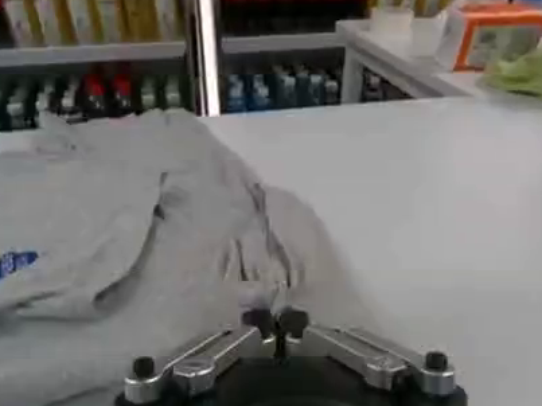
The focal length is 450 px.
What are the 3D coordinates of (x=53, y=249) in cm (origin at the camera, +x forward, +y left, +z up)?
(32.9, 16.4, -3.5)

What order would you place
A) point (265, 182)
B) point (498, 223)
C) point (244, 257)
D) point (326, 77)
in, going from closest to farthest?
1. point (244, 257)
2. point (498, 223)
3. point (265, 182)
4. point (326, 77)

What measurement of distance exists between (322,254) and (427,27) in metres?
0.945

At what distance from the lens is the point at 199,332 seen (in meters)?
0.261

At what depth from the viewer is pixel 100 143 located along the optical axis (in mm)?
489

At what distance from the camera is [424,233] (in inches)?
14.11

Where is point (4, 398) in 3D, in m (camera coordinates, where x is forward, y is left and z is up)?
(0.218, 0.136, -0.099)

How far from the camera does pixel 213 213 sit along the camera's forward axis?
37.5cm

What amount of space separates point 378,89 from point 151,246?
4.069 feet

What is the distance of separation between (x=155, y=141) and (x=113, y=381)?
30.5cm

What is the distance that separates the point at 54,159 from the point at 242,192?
207 mm

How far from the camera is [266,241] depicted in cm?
34.0

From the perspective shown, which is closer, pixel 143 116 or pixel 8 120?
pixel 143 116

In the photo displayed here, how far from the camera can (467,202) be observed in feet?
1.315

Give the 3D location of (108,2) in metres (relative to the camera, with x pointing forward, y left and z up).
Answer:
(1.141, 0.413, 0.508)

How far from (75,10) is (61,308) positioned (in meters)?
1.088

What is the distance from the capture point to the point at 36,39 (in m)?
1.148

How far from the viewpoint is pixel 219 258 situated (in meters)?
0.323

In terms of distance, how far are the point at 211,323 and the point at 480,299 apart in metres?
0.179

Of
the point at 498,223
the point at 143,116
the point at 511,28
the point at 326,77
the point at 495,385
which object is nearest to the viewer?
the point at 495,385

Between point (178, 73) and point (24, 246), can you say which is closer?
point (24, 246)

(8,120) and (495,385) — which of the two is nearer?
(495,385)

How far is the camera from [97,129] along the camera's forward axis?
0.513 m
